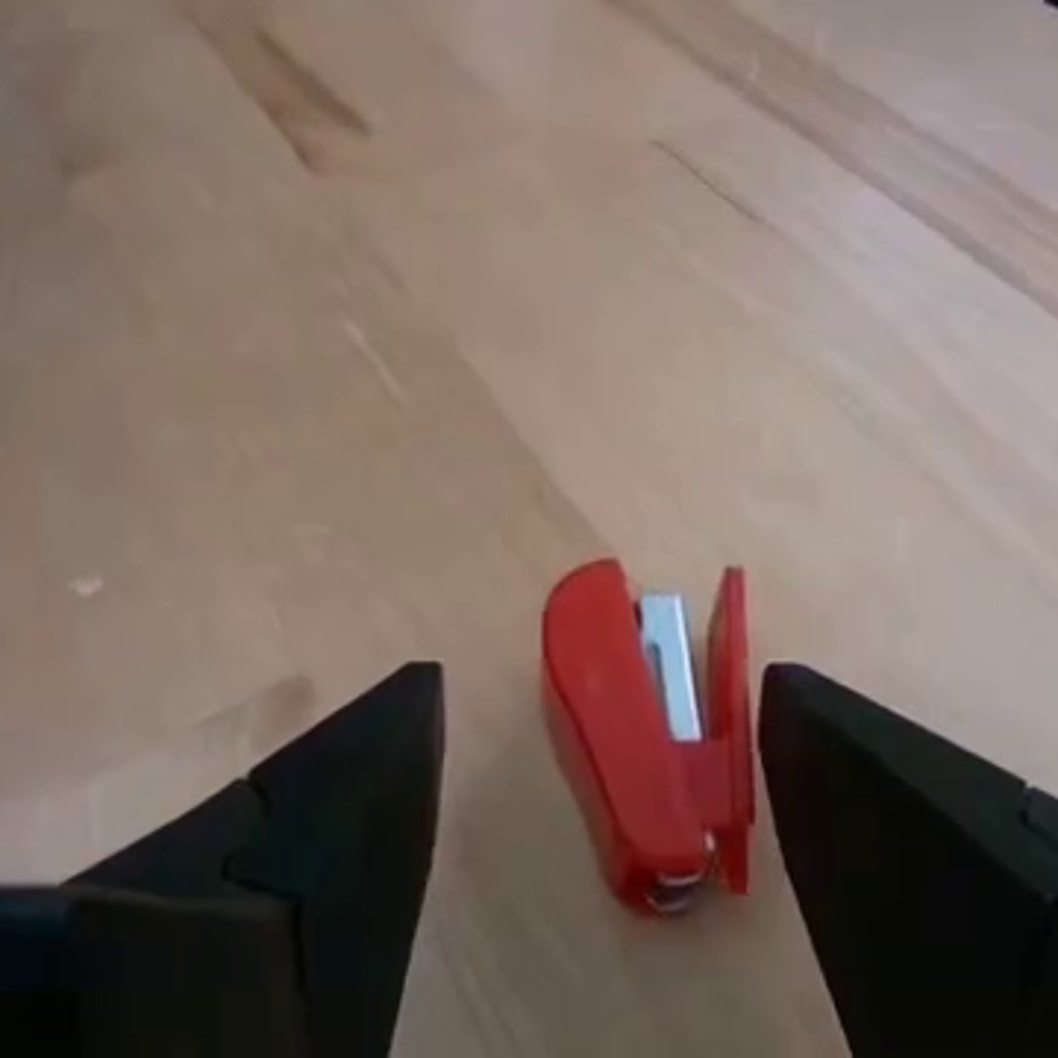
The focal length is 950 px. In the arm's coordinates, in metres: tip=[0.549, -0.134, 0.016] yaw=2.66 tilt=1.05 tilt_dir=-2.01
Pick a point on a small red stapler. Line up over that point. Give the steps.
Small red stapler: at (648, 739)
Going straight down, the gripper lands at: (599, 710)
Gap right in the picture ~ 0.005 m
Gap up in the picture ~ -0.004 m
Picture right, in the arm's axes = (cos(yaw), sin(yaw)) = (cos(2.66), sin(2.66)) = (-0.886, 0.463)
Picture up, in the arm's axes = (-sin(yaw), cos(yaw)) = (-0.463, -0.886)
Move = gap right * picture right + gap up * picture up = 0.005 * (-0.886, 0.463) + (-0.004) * (-0.463, -0.886) = (-0.003, 0.006) m
Target = tip + move = (0.549, -0.134) + (-0.003, 0.006) = (0.546, -0.128) m
Length of the move = sqrt((-0.003)**2 + 0.006**2) = 0.007 m
Lined up before moving (within 0.02 m)? 0.007 < 0.02, so yes
